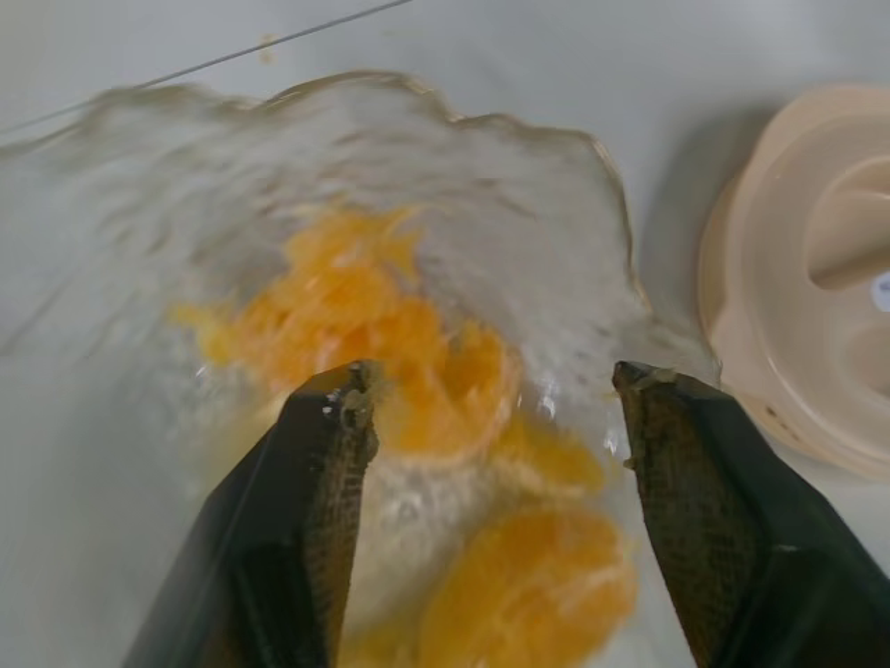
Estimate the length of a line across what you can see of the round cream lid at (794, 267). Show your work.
Physical size ≈ 10.9 cm
Opposite edges: (794, 103), (794, 446)
Size in pixels = 446 − 103 = 343 px
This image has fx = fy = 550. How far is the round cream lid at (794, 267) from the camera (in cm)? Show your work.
Distance from the camera = focal length × physical size / size in pixels = 550 × 10.9 / 343 = 17.5 cm
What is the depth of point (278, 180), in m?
0.118
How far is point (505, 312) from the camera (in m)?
0.149
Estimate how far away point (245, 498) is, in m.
0.064
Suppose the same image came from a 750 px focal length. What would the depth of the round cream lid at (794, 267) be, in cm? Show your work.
Distance from the camera = focal length × physical size / size in pixels = 750 × 10.9 / 343 = 23.8 cm
